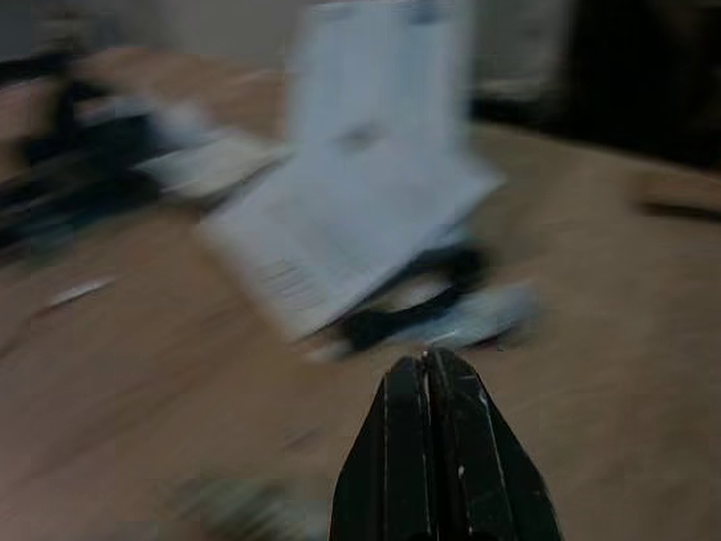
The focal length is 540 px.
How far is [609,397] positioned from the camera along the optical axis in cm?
23.8

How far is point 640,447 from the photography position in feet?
0.722

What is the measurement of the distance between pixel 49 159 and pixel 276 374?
22.3 centimetres

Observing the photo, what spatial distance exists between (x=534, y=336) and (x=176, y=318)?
7.44 inches

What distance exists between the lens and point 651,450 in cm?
21.9

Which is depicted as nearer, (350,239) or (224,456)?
(224,456)

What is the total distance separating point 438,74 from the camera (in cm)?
33.5

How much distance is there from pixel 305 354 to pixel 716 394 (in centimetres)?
18.8

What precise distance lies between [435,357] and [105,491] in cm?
19.1

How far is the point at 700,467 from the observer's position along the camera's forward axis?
211mm

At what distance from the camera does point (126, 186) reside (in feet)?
1.242

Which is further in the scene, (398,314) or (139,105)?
(139,105)

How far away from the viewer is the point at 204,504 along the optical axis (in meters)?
0.199

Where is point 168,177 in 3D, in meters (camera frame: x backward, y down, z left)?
(-0.376, -0.062, 0.128)

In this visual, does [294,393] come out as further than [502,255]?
No

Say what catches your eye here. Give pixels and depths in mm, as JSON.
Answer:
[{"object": "white booklet", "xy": [370, 195], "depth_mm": 309}]

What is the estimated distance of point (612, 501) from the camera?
20.5 centimetres

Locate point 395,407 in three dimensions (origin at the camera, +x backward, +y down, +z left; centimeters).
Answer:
(-8.8, 2.2, -0.6)
